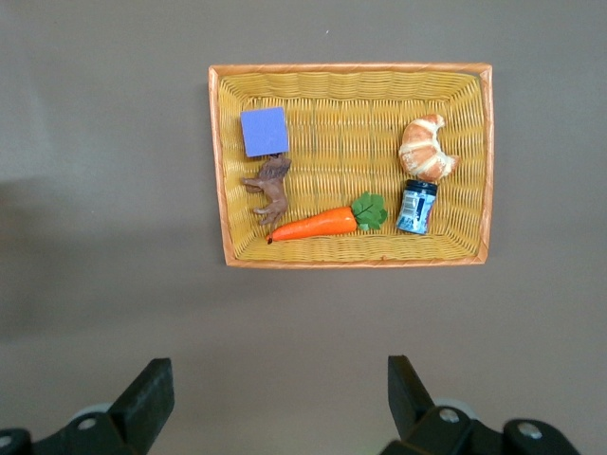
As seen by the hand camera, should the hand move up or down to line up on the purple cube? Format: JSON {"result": "up"}
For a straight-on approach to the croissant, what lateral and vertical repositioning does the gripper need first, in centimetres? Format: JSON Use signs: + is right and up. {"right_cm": 18.4, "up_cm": 12.1}
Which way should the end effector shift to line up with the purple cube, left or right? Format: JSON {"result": "left"}
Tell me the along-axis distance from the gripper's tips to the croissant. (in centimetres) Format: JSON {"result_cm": 38.2}
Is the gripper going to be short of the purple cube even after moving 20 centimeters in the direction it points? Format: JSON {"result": true}
